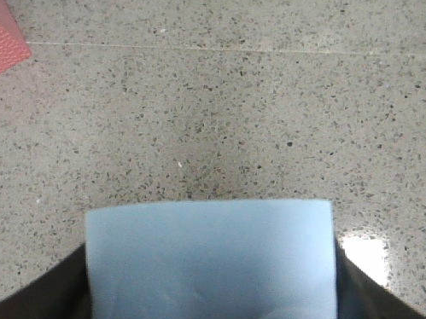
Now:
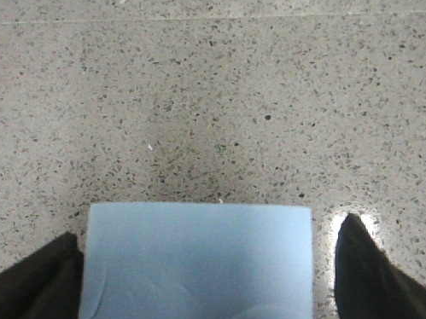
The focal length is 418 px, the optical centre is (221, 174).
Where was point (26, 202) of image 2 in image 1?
[65, 208]
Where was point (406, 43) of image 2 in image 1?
[422, 83]
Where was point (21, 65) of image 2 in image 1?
[68, 82]
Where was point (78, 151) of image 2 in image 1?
[114, 164]
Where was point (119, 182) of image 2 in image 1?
[150, 194]
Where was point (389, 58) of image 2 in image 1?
[405, 96]
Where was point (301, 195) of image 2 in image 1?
hidden
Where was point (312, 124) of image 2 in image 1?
[331, 153]
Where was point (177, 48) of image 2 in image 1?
[210, 76]
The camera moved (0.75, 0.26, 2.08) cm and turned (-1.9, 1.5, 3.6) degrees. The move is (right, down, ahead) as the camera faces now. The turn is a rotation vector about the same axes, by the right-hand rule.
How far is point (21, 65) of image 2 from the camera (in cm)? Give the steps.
In image 1: (68, 82)
Lens distortion: small
Corrected for the turn = (68, 82) rotated by (1.9, -1.5, -3.6) degrees = (48, 77)
Parallax in x = 48 - 21 = 27 px
Pixels from centre = 48 - 221 = -173 px
Depth = (focal length × move right - pixels from centre × move ahead) / parallax = (418 × 0.75 - (-173) × 2.08) / 27 = (313.5 - (-359.84)) / 27 = 673.34 / 27 = 24.9 cm
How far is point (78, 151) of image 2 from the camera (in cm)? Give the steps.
In image 1: (114, 164)
Lens distortion: small
Corrected for the turn = (114, 164) rotated by (1.9, -1.5, -3.6) degrees = (101, 157)
Parallax in x = 101 - 78 = 23 px
Pixels from centre = 101 - 221 = -120 px
Depth = (focal length × move right - pixels from centre × move ahead) / parallax = (418 × 0.75 - (-120) × 2.08) / 23 = (313.5 - (-249.6)) / 23 = 563.1 / 23 = 24.5 cm
